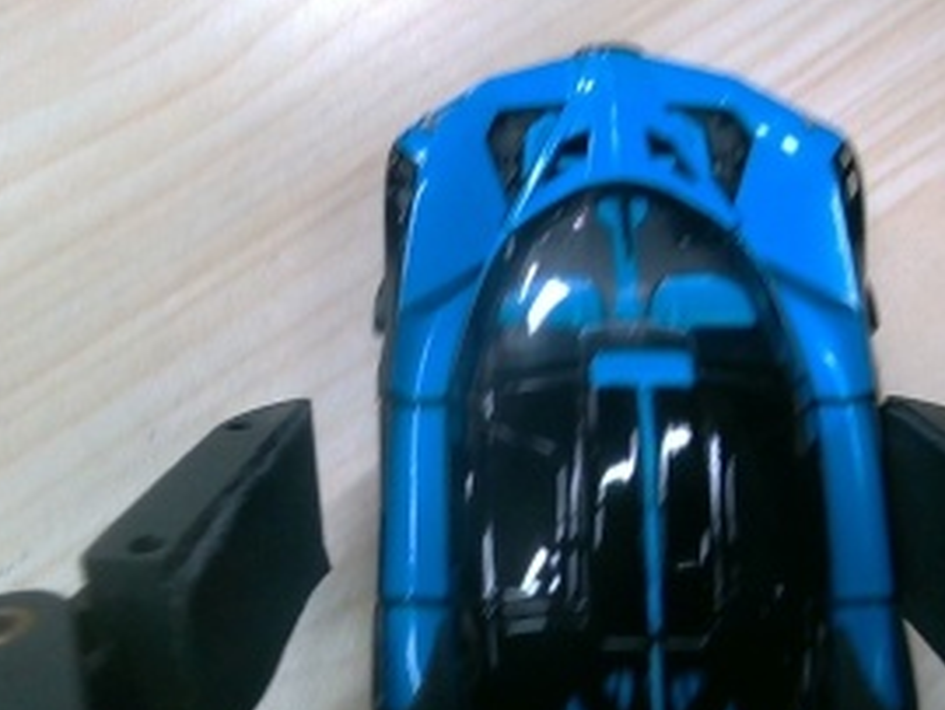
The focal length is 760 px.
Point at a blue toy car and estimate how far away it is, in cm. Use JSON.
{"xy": [638, 617], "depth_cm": 7.6}
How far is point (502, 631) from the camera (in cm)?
7.7
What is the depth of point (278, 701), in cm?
11.1
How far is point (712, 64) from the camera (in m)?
0.140
